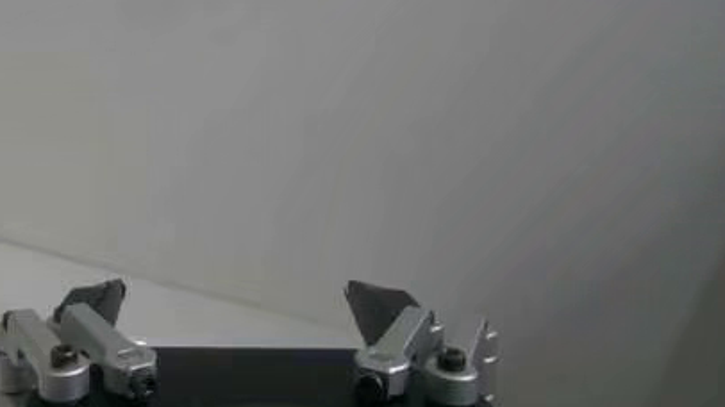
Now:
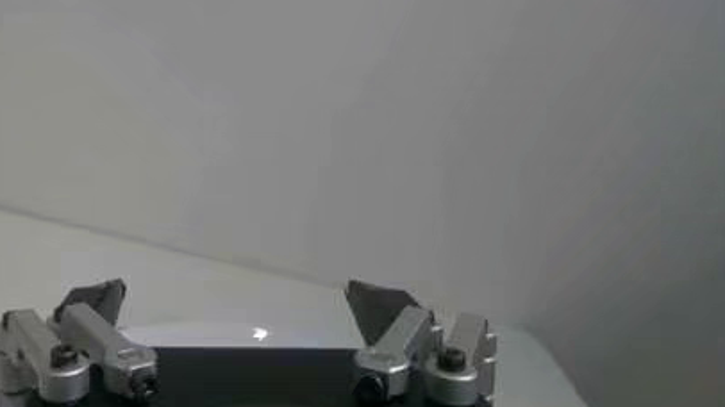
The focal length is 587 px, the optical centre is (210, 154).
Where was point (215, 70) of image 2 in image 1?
[134, 87]
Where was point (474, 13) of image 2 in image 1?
[373, 44]
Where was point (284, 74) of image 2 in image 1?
[200, 93]
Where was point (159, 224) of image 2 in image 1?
[77, 234]
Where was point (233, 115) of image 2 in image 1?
[150, 130]
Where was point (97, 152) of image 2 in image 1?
[17, 162]
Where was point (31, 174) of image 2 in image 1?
out of view
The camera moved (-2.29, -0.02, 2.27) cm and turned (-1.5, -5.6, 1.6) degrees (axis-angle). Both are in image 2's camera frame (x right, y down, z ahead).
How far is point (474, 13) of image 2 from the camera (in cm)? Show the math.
Same point in image 1: (373, 44)
Lens distortion: small
Corrected for the turn = (373, 44) rotated by (1.5, 5.6, -1.6) degrees = (434, 19)
Parallax in x = 434 − 474 = -40 px
Pixels from centre = 434 − 210 = 224 px
Depth = (focal length × move right − pixels from centre × move ahead) / parallax = (587 × (-2.29) − 224 × 2.27) / (-40) = (-1344.23 − 508.48) / (-40) = -1852.71 / (-40) = 46.3 cm
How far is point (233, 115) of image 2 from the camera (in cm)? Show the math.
Same point in image 1: (150, 130)
Lens distortion: small
Corrected for the turn = (150, 130) rotated by (1.5, 5.6, -1.6) degrees = (207, 116)
Parallax in x = 207 − 233 = -26 px
Pixels from centre = 207 − 210 = -3 px
Depth = (focal length × move right − pixels from centre × move ahead) / parallax = (587 × (-2.29) − (-3) × 2.27) / (-26) = (-1344.23 − (-6.81)) / (-26) = -1337.42 / (-26) = 51.4 cm
